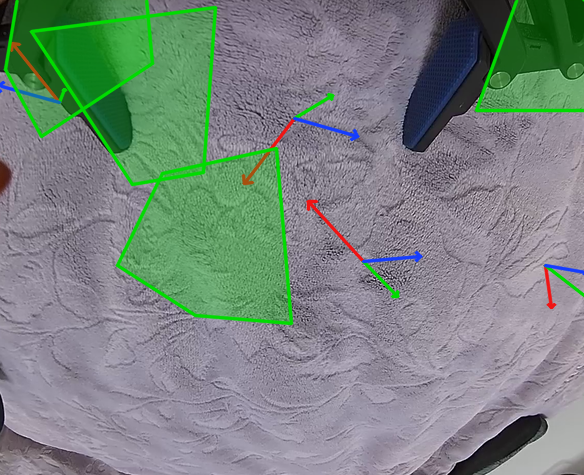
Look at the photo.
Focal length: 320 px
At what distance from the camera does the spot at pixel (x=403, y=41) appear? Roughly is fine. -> About 80 millimetres.
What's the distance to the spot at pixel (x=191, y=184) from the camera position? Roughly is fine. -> About 99 millimetres.
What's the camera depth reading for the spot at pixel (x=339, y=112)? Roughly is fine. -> About 96 millimetres.
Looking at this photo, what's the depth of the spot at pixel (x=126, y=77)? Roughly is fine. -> About 79 millimetres.
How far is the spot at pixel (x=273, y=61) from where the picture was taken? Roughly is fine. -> About 84 millimetres.
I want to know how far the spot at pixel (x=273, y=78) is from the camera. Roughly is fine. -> About 88 millimetres.
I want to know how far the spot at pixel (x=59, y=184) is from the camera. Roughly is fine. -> About 87 millimetres.
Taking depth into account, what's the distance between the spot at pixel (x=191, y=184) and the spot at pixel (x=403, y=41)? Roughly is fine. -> About 82 millimetres.
